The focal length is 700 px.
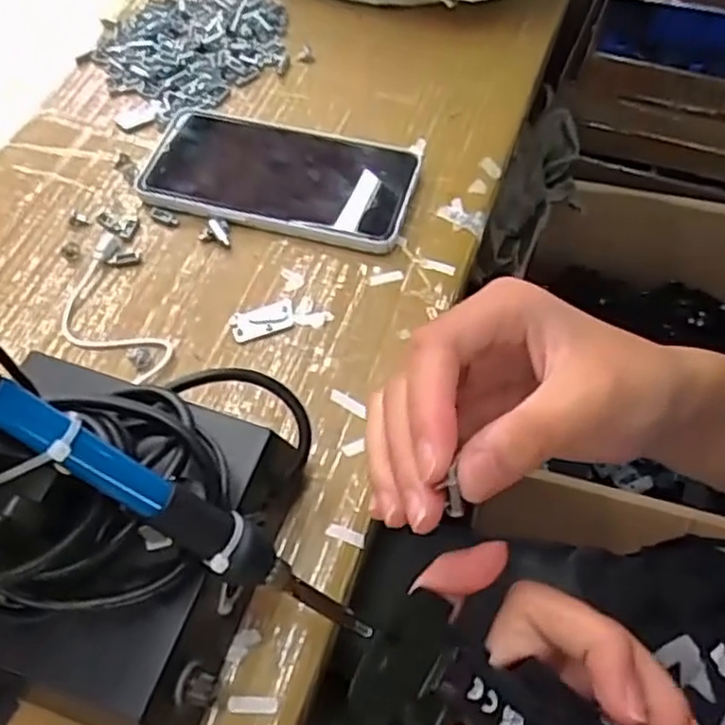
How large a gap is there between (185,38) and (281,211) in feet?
0.61

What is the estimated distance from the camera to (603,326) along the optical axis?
0.789 feet

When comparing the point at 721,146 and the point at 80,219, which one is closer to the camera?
the point at 80,219

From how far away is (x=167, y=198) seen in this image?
1.395ft

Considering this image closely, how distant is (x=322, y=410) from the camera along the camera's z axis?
0.36 meters

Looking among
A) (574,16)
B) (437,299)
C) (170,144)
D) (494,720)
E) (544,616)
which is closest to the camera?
(494,720)

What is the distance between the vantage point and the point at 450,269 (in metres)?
0.41

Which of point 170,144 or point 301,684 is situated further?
point 170,144

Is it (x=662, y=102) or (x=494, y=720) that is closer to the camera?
(x=494, y=720)

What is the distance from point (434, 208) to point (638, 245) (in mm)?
673

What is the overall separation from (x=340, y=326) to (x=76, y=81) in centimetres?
28.1

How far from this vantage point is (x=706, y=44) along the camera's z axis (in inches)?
34.57

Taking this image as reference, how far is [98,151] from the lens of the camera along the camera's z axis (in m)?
0.46

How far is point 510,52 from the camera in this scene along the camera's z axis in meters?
0.51

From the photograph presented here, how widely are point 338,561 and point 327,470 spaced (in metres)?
0.05

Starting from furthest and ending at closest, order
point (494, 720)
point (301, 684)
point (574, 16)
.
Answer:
point (574, 16) > point (301, 684) > point (494, 720)

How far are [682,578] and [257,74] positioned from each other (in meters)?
0.45

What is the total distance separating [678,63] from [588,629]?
923mm

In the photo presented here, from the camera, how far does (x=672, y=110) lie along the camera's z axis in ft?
2.99

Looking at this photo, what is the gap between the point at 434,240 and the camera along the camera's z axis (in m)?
0.42

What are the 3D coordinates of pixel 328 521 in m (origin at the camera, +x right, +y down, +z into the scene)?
(-0.016, 0.077, 0.339)

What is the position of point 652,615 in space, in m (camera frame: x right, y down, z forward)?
(0.183, 0.159, 0.441)

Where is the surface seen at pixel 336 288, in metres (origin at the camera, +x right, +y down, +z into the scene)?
(-0.015, -0.042, 0.400)
